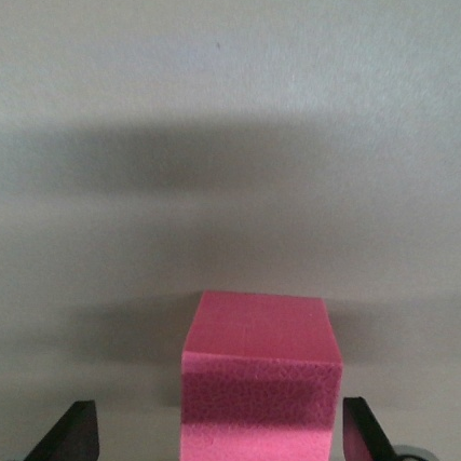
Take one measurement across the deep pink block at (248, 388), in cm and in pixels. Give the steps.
True size ≈ 5.8 cm
Endpoints: (183, 384), (337, 395)
Size in the image = sqrt((337 - 183)^2 + (395 - 384)^2) = 154 px
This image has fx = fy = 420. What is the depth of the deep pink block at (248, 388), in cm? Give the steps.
Distance = focal length * true size / size in the image = 420 * 5.8 / 154 = 15.8 cm
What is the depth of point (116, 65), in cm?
18.0
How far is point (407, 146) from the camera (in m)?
0.184
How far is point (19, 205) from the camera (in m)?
0.200
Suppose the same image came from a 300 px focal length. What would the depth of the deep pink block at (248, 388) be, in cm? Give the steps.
Distance = focal length * true size / size in the image = 300 * 5.8 / 154 = 11.3 cm
